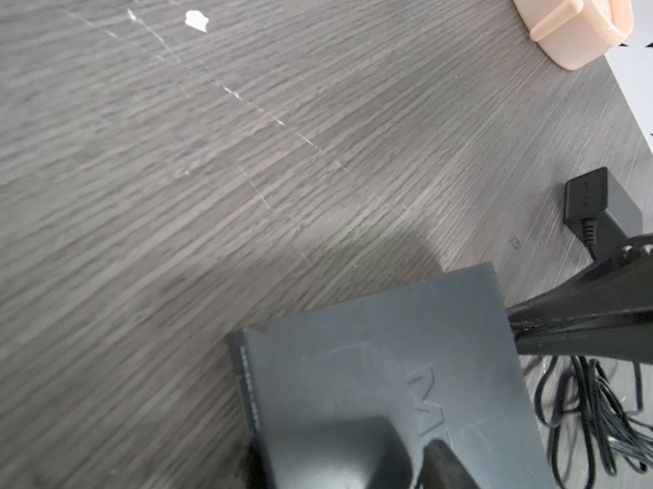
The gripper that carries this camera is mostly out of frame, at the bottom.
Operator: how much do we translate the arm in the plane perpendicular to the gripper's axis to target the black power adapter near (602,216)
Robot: 166 mm right; 12 mm up
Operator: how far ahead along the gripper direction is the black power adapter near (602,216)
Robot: 145 mm
